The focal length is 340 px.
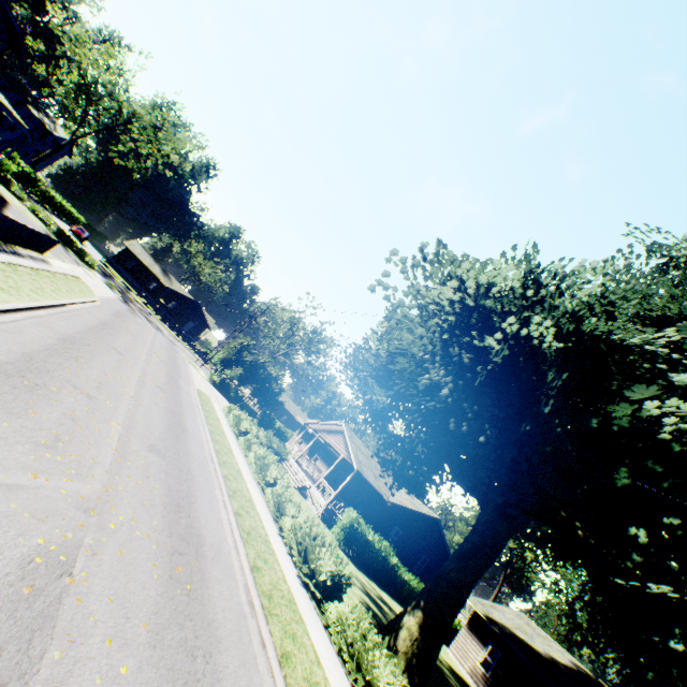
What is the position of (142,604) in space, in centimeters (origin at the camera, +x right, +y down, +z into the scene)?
(-315, 410, 538)

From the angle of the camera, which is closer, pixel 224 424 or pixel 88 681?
pixel 88 681

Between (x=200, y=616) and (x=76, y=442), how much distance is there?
4.44 m

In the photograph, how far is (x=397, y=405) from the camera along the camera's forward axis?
2106 cm

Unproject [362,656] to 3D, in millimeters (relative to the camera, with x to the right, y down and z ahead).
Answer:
(499, 8312, 9125)

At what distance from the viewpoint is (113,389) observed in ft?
39.5

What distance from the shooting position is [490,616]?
23656 mm

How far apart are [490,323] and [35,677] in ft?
39.2

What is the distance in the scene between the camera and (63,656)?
3.88 meters

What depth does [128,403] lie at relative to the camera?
1216cm

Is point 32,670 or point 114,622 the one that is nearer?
point 32,670

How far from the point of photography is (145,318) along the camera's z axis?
38.6 meters

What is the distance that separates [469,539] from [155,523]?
502 inches

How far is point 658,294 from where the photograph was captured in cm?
1357

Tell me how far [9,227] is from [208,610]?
17.3 meters

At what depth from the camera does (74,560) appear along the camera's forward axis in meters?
5.01

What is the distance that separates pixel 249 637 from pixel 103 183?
313 feet

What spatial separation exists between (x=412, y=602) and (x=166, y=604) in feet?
38.9

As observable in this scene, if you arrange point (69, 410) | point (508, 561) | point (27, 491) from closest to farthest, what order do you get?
1. point (27, 491)
2. point (69, 410)
3. point (508, 561)

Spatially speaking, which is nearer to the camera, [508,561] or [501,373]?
[501,373]

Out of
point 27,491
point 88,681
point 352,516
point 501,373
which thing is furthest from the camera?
point 352,516

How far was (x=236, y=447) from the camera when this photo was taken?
2127 centimetres

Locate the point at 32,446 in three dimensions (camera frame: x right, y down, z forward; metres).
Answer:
(-5.66, 1.87, 6.25)
